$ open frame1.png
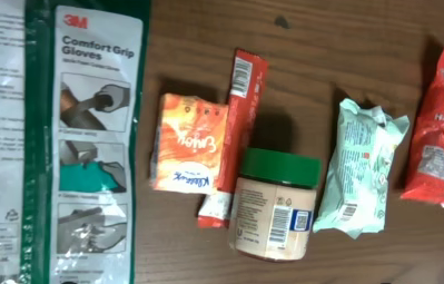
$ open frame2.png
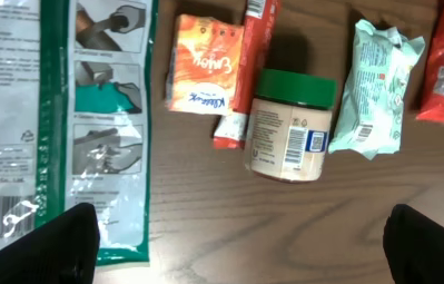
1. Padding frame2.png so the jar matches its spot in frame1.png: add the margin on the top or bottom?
top
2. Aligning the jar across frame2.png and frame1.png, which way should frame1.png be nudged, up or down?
up
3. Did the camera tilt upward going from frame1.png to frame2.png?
no
